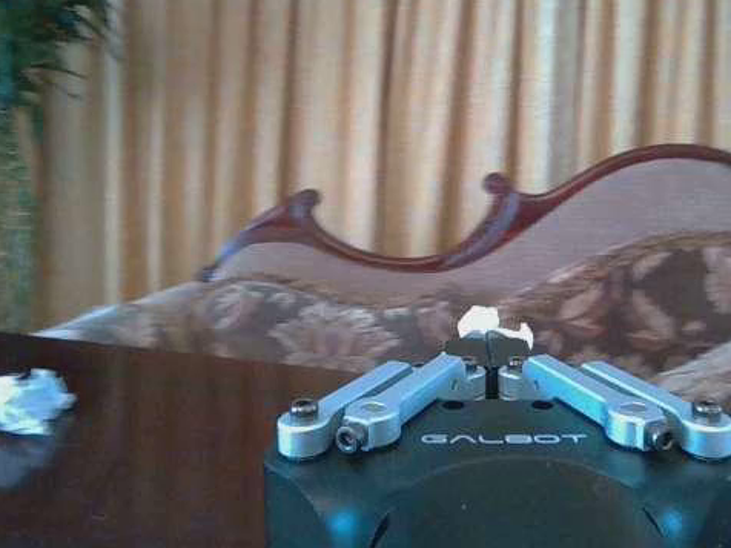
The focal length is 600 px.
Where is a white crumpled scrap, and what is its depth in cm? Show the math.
Position in the image: (23, 401)
Edge pixels: (28, 372), (28, 436)
Span in pixels = 436 - 372 = 64 px
Actual span ≈ 4.4 cm
Distance = focal length * actual span / span in pixels = 600 * 4.4 / 64 = 41.2 cm
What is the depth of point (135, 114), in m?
2.433
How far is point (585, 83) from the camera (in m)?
2.203
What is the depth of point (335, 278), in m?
1.701
